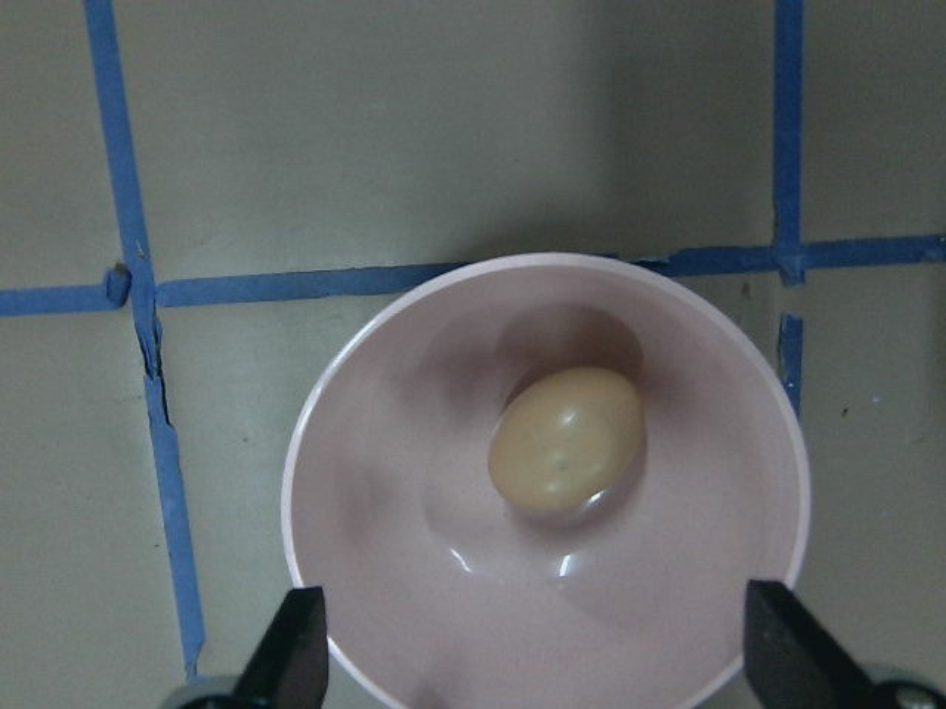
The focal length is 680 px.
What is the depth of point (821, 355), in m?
0.245
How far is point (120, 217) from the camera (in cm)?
23.8
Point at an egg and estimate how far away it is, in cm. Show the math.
Position in the image: (566, 439)
Endpoints: (492, 482), (638, 395)
Apparent span = √((638 - 492)² + (482 - 395)²) = 170 px
Actual span ≈ 5.6 cm
Depth = focal length · actual span / apparent span = 680 · 5.6 / 170 = 22.4 cm
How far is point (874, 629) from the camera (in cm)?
26.5
